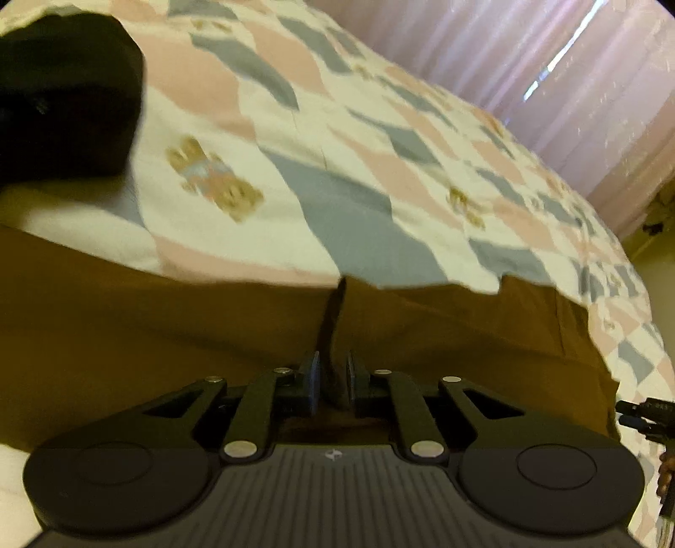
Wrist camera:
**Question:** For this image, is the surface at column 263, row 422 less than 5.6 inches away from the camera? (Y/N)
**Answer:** Y

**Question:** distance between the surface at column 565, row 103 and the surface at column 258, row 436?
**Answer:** 70.7 inches or so.

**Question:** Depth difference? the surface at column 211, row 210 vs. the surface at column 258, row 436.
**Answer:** Just about 5.0 inches.

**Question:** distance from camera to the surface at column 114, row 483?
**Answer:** Its depth is about 1.6 inches.

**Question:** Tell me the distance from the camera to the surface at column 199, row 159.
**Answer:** 7.8 inches or so.

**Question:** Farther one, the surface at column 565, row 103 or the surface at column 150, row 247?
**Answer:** the surface at column 565, row 103

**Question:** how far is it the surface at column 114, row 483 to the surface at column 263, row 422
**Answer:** Just about 1.6 inches.

